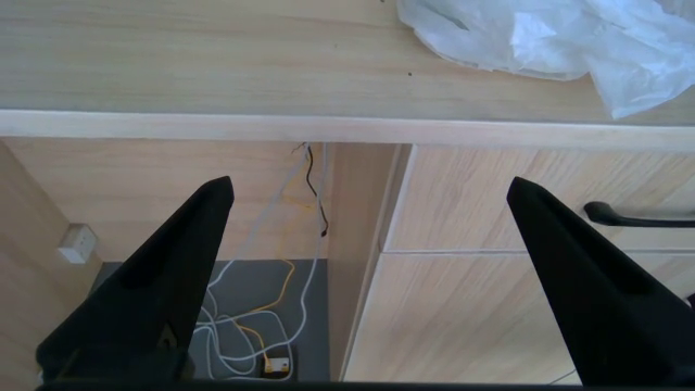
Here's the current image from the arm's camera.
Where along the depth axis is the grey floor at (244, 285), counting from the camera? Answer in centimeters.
112.7 cm
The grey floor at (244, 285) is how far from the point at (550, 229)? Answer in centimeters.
112.3 cm
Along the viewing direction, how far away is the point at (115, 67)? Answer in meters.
0.222 m
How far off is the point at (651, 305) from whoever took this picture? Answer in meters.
0.077 m
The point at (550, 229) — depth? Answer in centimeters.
10.5 cm
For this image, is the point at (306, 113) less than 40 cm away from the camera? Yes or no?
yes
